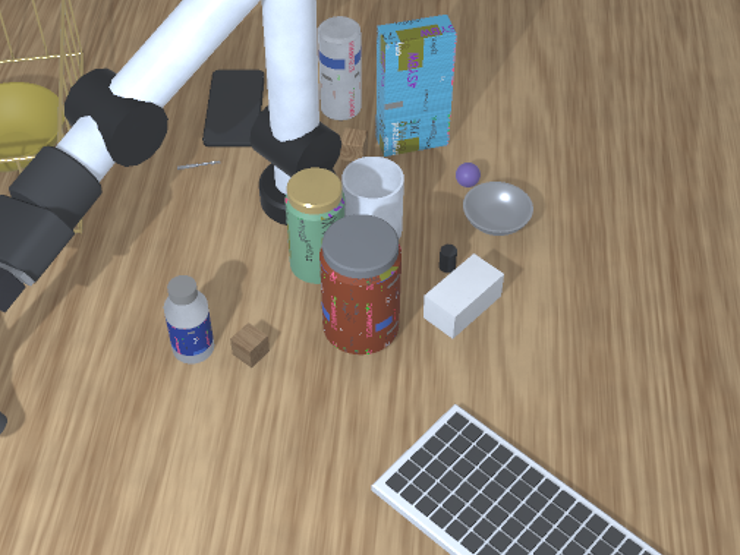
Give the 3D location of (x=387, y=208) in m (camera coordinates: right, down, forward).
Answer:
(0.020, -0.078, 1.291)

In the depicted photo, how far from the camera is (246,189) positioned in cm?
140.6

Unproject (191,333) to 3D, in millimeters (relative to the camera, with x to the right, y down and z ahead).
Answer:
(-188, 58, 1196)

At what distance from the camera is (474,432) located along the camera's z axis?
1.16 m

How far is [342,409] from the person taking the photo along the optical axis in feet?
3.94

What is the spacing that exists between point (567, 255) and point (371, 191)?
24.3 centimetres

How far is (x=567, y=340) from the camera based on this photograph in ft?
4.13

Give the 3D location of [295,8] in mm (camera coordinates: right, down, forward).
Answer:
(-75, -272, 1143)

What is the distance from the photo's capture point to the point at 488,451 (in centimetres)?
114.9

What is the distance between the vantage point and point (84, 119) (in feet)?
3.73

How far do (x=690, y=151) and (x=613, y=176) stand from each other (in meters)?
0.11

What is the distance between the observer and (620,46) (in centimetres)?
158.6

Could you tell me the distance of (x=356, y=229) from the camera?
1170 millimetres

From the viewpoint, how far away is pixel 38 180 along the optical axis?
109.7 centimetres
